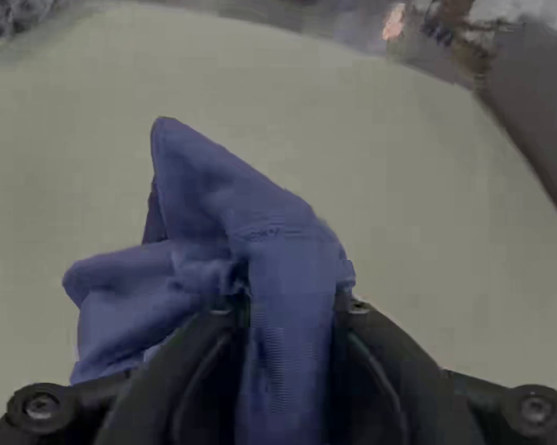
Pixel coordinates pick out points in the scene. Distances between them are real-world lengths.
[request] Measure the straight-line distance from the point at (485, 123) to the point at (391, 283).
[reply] 42.4 inches
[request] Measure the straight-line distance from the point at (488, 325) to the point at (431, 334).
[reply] 6.2 inches
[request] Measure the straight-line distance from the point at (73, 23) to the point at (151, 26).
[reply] 14.2 inches
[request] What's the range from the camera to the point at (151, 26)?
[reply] 37.9 inches
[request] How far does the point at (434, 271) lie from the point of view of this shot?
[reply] 22.0 inches
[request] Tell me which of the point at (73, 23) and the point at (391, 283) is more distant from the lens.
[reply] the point at (73, 23)
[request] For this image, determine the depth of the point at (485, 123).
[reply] 43.5 inches
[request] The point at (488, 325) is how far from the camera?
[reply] 19.8 inches
